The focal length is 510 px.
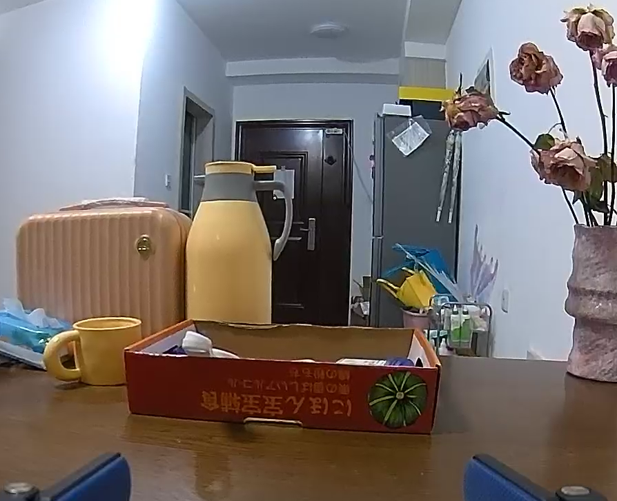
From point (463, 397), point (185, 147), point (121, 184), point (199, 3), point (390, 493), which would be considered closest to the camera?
point (390, 493)

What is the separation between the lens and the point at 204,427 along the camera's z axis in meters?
0.493

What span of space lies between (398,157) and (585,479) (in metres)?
3.094

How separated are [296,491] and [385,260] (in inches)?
119.69

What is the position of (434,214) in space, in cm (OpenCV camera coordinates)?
(82.0, -24.8, 330.8)

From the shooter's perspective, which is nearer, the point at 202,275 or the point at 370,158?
the point at 202,275

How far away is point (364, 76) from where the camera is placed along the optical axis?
4896mm

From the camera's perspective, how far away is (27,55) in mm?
3114

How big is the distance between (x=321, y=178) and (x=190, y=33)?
6.400ft

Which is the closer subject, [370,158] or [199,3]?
[199,3]

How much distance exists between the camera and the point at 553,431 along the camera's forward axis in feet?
1.607

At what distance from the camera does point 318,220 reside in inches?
200.60

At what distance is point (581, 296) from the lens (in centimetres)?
72.2

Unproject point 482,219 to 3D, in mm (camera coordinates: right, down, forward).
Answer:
(908, -182, 2594)

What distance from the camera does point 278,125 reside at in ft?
16.919

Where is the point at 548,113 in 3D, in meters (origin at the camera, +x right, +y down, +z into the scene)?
(0.805, -0.493, 1.577)

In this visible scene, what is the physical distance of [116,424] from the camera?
0.487m

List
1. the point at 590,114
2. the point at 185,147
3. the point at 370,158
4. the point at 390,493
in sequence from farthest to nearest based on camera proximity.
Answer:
the point at 370,158
the point at 185,147
the point at 590,114
the point at 390,493

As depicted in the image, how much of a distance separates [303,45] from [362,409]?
14.903ft

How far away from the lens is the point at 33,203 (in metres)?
3.099

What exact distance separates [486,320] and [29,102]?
3.184 metres

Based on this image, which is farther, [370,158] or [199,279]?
[370,158]

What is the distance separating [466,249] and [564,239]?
4.954 ft
